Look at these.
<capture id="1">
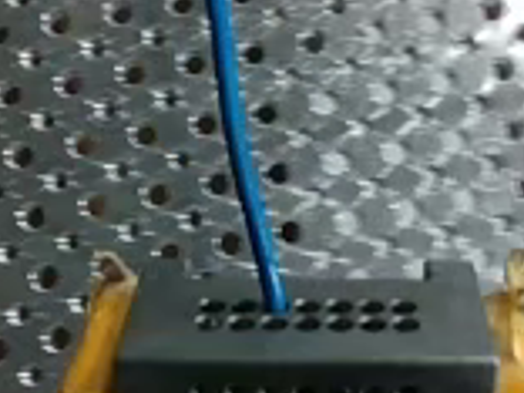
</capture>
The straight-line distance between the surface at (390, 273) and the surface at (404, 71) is 6.7 centimeters.
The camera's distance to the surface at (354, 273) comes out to 32.6 centimeters.
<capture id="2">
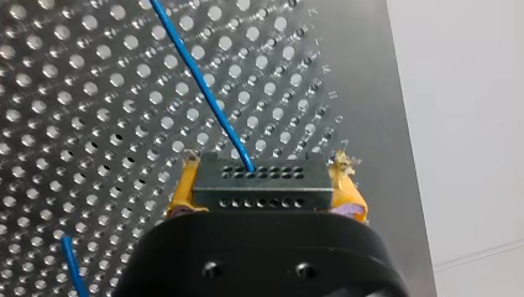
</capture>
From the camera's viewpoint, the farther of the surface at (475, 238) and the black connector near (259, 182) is the surface at (475, 238).
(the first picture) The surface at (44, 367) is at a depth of 32.2 centimeters.
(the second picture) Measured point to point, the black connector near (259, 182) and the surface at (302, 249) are 4.3 centimeters apart.
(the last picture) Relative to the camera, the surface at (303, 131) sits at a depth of 28.4 centimeters.
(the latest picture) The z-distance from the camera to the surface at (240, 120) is 27.8 centimeters.
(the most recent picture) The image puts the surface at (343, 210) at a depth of 11.6 centimeters.
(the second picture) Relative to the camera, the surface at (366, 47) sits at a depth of 26.3 centimeters.
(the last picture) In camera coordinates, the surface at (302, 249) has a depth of 7.6 centimeters.
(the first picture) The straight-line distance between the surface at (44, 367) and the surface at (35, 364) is 0.3 centimeters.
